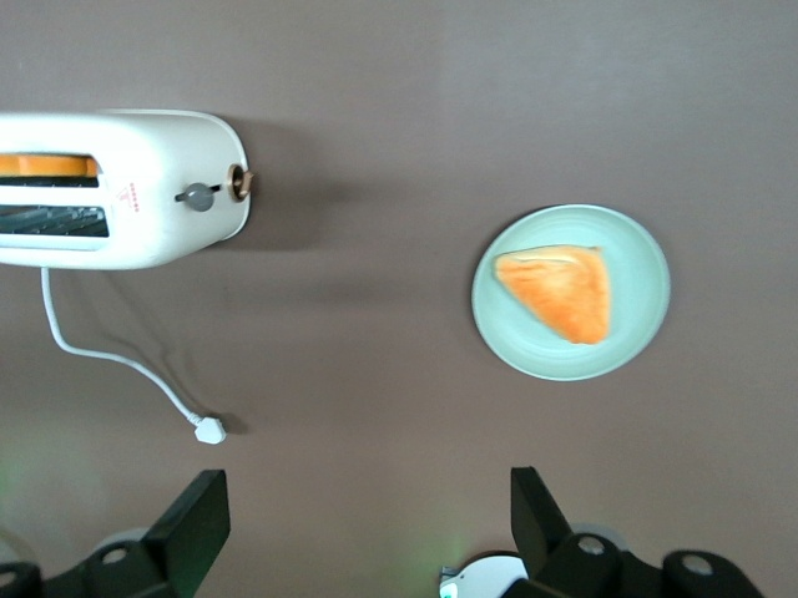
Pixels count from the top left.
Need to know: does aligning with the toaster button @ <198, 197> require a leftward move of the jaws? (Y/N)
Y
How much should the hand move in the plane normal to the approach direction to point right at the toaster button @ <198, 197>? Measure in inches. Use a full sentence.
The in-plane displacement from the gripper axis to the toaster button @ <198, 197> amounts to 6.4 inches to the left and 4.2 inches up.
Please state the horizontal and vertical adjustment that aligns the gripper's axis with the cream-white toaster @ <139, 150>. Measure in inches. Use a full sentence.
The sideways and vertical offset from the gripper's axis to the cream-white toaster @ <139, 150> is 7.8 inches to the left and 5.6 inches up.
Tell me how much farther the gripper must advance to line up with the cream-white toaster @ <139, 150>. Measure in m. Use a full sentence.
The forward distance from the fingertips along the gripper's axis to the cream-white toaster @ <139, 150> is 0.237 metres.
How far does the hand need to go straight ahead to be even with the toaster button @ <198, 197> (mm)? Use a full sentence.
The approach depth from the fingertips to the toaster button @ <198, 197> is about 256 millimetres.
